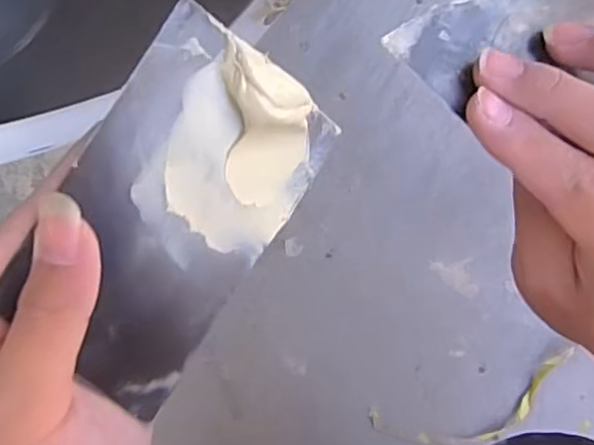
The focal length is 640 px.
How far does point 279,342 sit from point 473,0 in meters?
0.405

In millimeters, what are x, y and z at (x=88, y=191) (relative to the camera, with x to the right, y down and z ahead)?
(-63, -9, 190)

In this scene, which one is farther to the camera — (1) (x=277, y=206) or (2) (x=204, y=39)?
(1) (x=277, y=206)

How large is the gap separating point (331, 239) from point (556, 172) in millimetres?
382

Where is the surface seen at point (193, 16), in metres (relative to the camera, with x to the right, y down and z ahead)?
(-0.031, -0.061, 0.192)

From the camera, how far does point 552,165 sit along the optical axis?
214mm

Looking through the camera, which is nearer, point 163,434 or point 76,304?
point 76,304

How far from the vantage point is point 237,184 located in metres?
0.217

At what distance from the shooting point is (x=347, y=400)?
0.580 meters

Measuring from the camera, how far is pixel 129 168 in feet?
0.640

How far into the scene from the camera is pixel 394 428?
577mm

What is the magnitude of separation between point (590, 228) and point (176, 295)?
14.2 centimetres

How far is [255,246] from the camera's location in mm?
228

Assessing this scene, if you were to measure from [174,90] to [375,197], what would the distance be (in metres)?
0.413

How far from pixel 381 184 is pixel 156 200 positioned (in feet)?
1.348

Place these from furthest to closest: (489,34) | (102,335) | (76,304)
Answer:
(489,34)
(102,335)
(76,304)

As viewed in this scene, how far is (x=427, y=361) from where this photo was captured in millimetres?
578

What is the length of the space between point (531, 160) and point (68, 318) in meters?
0.155

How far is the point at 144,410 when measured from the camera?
0.738 feet

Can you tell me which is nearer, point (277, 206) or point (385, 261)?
point (277, 206)

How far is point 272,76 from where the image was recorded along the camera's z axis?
204 millimetres

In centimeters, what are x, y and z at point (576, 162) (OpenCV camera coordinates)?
(9.2, -2.0, 21.6)

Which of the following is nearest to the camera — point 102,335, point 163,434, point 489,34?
point 102,335
